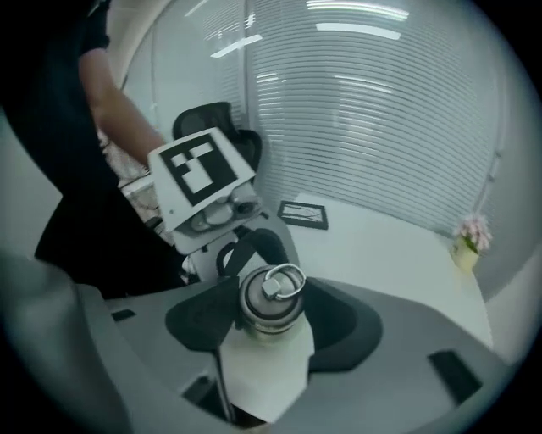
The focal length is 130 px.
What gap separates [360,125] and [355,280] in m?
0.469

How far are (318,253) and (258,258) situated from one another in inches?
5.71

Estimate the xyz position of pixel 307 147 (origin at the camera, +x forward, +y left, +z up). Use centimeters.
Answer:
(45.9, -14.2, 26.6)

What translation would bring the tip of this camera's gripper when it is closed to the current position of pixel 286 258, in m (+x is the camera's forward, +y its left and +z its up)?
(0.049, -0.026, -0.003)

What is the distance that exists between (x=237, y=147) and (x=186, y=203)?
50.4cm

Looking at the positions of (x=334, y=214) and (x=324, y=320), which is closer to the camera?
(x=324, y=320)

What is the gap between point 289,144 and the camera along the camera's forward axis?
488 mm

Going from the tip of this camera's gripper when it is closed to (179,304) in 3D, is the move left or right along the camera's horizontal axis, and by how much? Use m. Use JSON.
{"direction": "left", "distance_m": 0.031}

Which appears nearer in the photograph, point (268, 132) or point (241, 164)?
point (241, 164)

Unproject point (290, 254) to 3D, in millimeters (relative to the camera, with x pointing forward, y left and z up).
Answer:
(159, -24, -51)

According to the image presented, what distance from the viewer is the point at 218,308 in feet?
0.225

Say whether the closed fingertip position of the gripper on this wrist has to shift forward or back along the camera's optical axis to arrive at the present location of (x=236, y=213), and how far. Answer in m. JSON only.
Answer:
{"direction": "forward", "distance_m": 0.026}

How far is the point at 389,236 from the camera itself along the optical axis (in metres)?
0.319

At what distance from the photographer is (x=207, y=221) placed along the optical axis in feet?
0.377

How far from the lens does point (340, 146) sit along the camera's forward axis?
1.312 ft

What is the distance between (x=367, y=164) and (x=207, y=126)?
675 mm

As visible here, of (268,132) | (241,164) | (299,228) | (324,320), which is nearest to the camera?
(324,320)

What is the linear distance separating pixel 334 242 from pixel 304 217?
115 millimetres

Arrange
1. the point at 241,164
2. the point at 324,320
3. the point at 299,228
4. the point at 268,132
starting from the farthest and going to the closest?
the point at 268,132 → the point at 299,228 → the point at 241,164 → the point at 324,320

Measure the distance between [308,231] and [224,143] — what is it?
302 mm

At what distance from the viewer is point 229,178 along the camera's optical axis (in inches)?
4.65

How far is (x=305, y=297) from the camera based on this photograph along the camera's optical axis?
94mm

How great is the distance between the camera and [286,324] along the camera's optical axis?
0.075m

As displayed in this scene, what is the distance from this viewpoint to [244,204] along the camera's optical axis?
0.129m

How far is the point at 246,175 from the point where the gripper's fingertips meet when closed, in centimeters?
9.8

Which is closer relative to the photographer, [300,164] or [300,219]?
[300,219]

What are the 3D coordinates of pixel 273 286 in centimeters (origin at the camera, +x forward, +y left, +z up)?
(8.3, -0.2, -5.1)
